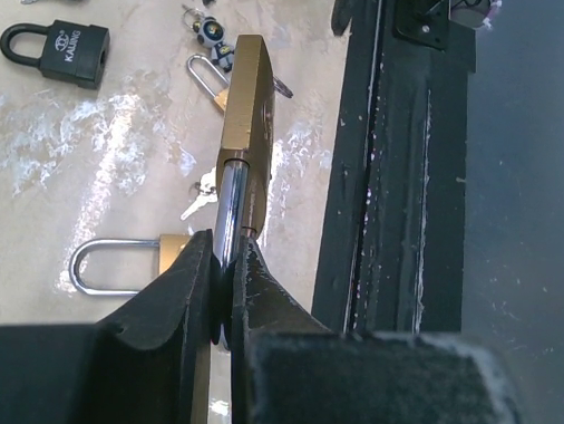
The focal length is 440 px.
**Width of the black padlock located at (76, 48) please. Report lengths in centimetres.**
It measures about 5 centimetres.

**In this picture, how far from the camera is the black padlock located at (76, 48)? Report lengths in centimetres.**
Close to 38 centimetres.

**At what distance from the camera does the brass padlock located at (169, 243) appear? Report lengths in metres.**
Depth: 0.36 metres.

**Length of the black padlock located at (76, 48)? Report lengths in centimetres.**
It's 9 centimetres long.

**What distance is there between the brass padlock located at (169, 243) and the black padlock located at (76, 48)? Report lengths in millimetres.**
188 millimetres

